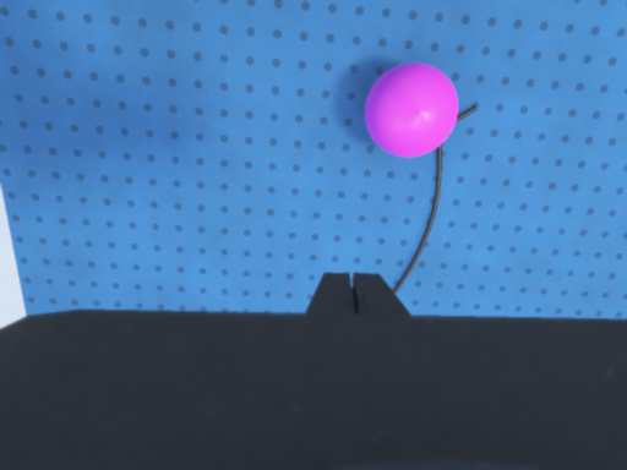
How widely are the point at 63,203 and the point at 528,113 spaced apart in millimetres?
367

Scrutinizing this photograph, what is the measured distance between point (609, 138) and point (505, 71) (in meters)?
0.10

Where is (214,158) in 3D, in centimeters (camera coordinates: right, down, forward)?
(-7.6, -5.9, 30.1)

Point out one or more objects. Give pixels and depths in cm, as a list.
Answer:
- ball (412, 109): 23.4 cm

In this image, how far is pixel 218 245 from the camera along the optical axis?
0.33 m

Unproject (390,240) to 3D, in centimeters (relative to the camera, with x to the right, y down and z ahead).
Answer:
(6.4, 0.5, 32.5)

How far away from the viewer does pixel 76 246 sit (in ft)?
1.06

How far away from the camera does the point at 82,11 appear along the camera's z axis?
267 millimetres

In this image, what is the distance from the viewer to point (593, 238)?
327 millimetres

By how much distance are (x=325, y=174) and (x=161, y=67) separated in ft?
0.46

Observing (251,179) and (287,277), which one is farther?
(287,277)

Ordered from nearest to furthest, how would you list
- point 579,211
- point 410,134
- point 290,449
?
point 290,449 → point 410,134 → point 579,211

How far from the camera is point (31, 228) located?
0.32 meters

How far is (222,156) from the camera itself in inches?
11.83

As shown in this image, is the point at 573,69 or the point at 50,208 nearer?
the point at 573,69

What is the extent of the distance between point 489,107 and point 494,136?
0.02m

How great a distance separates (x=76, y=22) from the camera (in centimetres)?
26.9

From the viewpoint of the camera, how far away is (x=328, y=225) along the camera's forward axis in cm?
32.0
